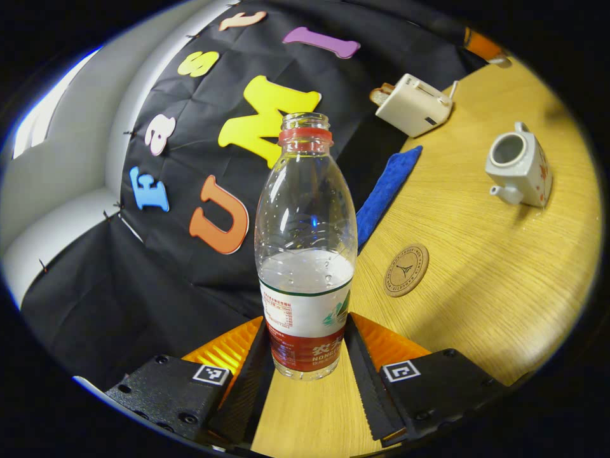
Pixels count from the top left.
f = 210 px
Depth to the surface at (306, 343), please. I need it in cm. 10.4 centimetres
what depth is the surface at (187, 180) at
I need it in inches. 29.2 inches
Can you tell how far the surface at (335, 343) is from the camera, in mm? 113 millimetres
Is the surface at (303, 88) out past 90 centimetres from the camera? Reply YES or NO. NO
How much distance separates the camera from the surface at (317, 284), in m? 0.096 metres
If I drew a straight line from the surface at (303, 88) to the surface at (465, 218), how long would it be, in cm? 62.1 centimetres
